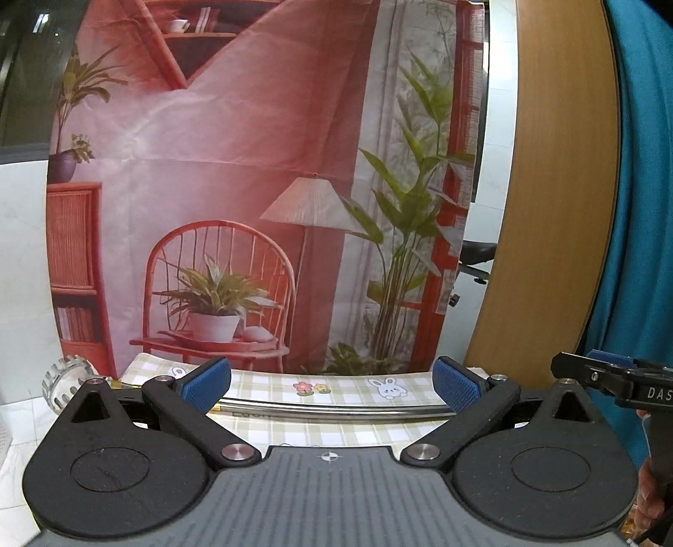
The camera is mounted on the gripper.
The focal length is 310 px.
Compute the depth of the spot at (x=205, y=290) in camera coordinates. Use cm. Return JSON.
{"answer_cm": 76.5}
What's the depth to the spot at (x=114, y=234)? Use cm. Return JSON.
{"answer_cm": 65.4}
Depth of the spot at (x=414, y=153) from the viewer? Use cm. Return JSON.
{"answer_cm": 79.9}
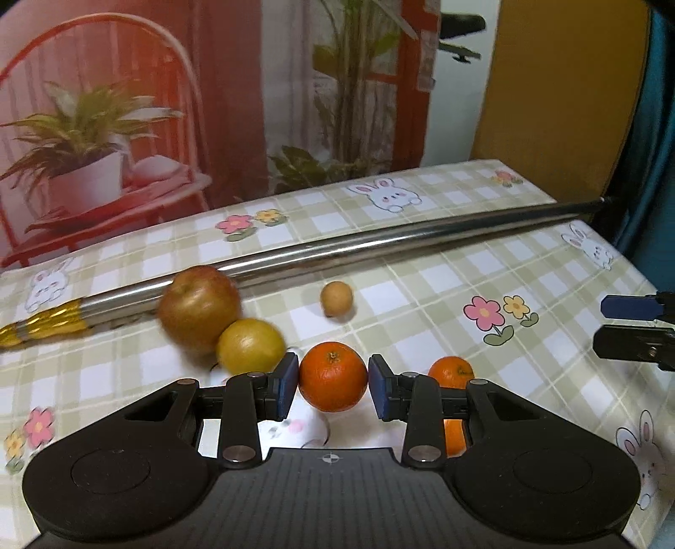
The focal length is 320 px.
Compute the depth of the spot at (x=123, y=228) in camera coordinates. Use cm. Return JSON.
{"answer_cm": 47.3}
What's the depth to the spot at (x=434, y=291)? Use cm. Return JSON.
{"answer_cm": 27.9}
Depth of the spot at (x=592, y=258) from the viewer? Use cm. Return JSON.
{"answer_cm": 32.9}
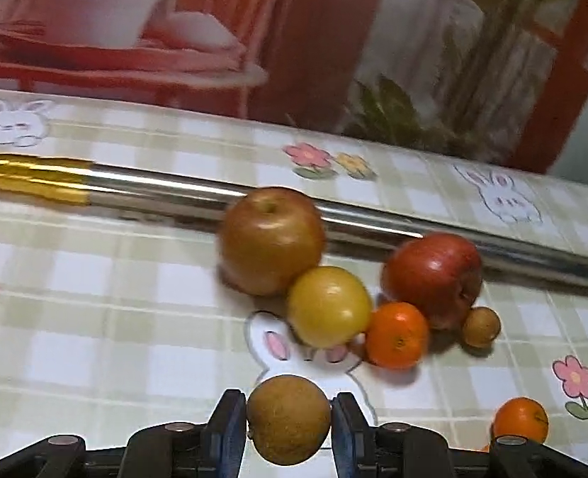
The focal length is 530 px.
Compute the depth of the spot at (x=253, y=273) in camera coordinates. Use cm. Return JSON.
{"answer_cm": 29.5}
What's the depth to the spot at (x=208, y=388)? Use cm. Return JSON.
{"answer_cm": 26.5}
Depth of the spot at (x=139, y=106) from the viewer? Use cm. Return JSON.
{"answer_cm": 45.8}
